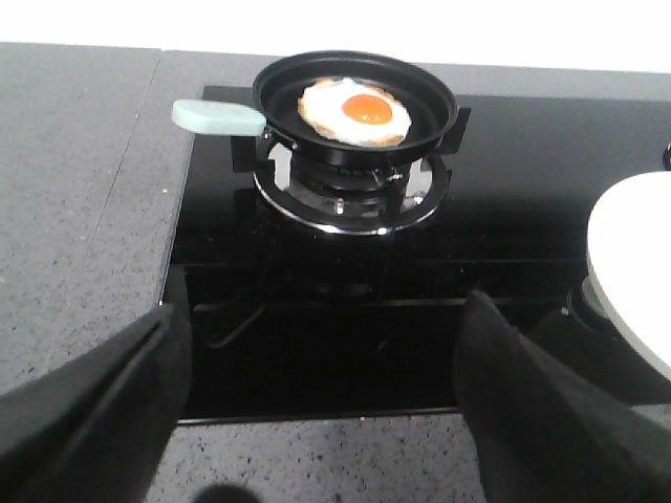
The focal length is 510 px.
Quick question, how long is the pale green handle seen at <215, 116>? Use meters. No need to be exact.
0.06 meters
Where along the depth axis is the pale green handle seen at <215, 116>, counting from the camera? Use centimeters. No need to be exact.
32 centimeters
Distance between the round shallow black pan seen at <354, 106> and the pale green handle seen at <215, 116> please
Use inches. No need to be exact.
6 inches
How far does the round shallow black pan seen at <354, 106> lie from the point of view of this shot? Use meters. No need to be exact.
0.42 meters
